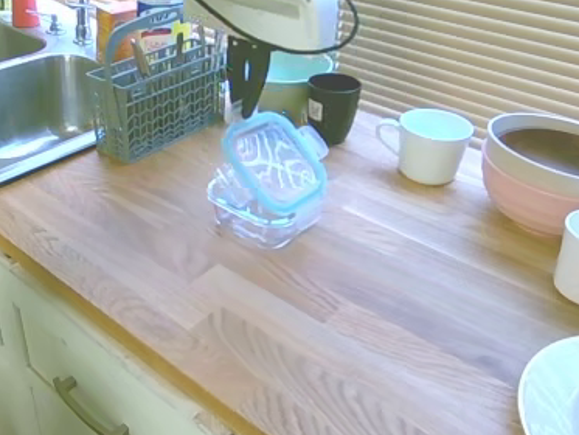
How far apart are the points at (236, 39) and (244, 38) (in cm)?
1.2
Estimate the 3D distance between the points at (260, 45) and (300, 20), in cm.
6.8
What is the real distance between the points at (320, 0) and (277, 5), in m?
0.058
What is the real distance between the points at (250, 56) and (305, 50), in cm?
8.1
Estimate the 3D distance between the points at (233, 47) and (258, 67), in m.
0.041
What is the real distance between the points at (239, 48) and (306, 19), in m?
0.105
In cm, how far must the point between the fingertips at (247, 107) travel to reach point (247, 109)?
1.5
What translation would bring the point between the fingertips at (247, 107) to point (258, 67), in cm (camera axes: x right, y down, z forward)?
0.9, -4.2, -4.7
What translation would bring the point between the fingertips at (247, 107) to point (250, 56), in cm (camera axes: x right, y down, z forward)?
0.1, -5.5, -4.5
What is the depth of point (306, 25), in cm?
62.6
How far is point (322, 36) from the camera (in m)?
0.620
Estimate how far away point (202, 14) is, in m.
0.718
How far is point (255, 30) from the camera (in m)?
0.673
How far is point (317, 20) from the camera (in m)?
0.612
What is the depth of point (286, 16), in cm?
64.0
